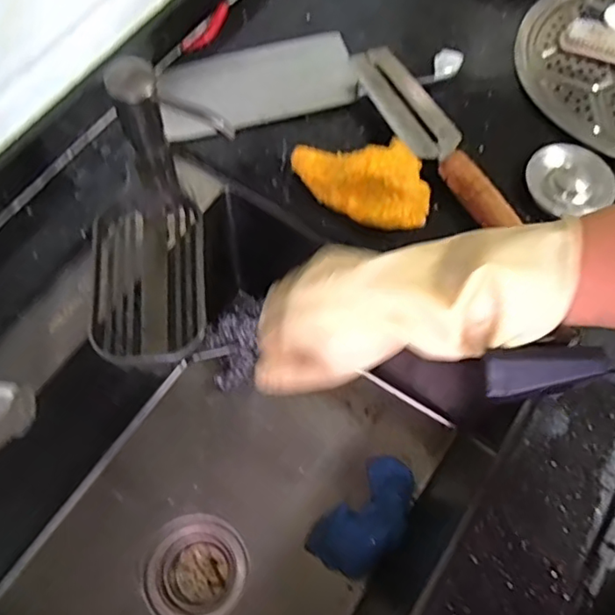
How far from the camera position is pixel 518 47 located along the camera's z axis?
0.67 metres

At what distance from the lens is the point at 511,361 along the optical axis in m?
0.35

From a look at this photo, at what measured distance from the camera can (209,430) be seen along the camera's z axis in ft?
2.22

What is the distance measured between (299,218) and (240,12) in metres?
0.29

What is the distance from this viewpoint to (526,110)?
625mm

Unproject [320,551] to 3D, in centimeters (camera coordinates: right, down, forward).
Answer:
(1.4, 26.8, 62.8)

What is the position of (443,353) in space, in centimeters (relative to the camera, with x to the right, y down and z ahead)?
(8.6, 2.9, 37.1)

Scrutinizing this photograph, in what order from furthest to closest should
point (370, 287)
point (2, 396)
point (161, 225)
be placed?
point (161, 225) → point (2, 396) → point (370, 287)

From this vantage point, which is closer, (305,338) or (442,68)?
(305,338)

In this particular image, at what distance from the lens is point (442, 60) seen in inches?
25.06

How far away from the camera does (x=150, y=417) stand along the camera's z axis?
0.67m

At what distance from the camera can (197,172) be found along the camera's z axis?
1.949 ft

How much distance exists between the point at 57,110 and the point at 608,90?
57.1 centimetres

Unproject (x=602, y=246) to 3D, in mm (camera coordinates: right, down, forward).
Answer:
(167, -35, 335)

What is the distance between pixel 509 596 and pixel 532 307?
0.730ft

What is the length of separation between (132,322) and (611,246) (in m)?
0.35

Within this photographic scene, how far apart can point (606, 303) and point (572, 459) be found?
0.18 metres

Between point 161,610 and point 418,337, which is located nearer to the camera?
point 418,337

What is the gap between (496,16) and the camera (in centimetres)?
69.9

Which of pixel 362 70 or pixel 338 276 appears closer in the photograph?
pixel 338 276

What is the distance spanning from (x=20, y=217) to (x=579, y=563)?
0.56 meters

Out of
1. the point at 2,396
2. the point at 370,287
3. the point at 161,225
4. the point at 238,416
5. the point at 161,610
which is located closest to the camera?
the point at 370,287

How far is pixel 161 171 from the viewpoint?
521mm
